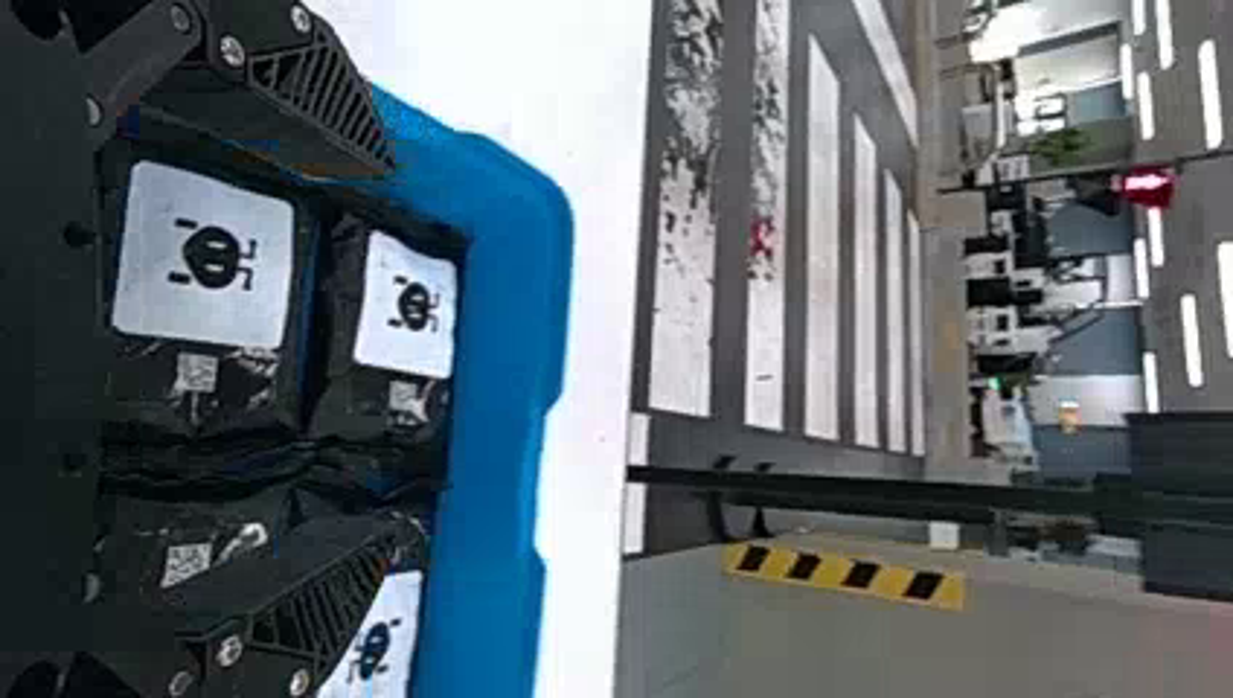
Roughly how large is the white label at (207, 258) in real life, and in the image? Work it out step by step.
Real span ~ 6.4 cm
Opposite edges: (197, 339), (217, 180)
Span in the image = sqrt((217 - 197)**2 + (339 - 180)**2) = 160 px
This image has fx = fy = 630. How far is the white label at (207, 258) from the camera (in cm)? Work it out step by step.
Distance = focal length * real span / span in the image = 630 * 6.4 / 160 = 25.2 cm
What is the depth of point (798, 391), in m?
3.126
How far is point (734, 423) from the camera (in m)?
2.481
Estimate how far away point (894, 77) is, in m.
5.520
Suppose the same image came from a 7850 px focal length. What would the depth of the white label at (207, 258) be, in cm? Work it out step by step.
Distance = focal length * real span / span in the image = 7850 * 6.4 / 160 = 314.0 cm
